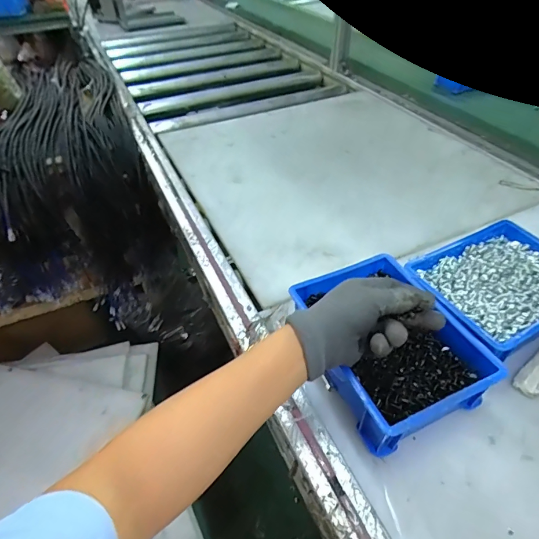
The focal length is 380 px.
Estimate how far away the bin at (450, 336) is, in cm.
42.5
